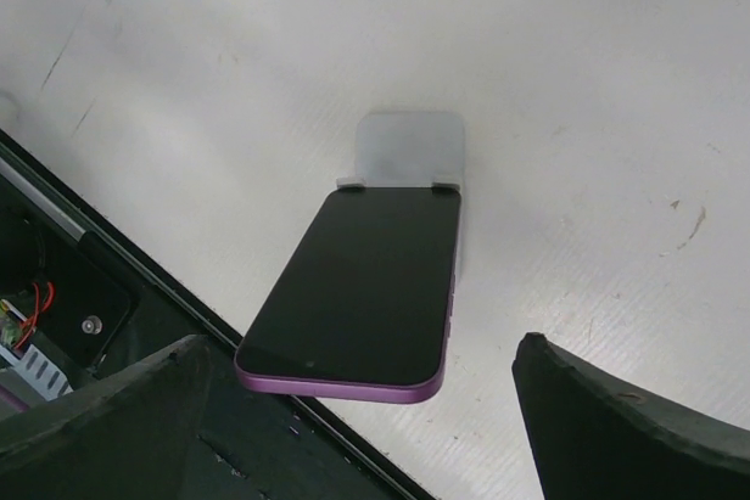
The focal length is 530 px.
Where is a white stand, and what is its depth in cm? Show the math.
Position in the image: (409, 144)
Opposite edges: (355, 136), (464, 173)
Apparent size = √((464 - 355)² + (173 - 136)²) = 115 px
Actual size ≈ 7.3 cm
Depth = focal length · actual size / apparent size = 530 · 7.3 / 115 = 33.6 cm
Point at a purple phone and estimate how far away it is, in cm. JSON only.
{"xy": [363, 290], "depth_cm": 20.3}
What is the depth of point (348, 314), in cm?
19.1
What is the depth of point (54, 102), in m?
0.379
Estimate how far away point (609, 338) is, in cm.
31.3
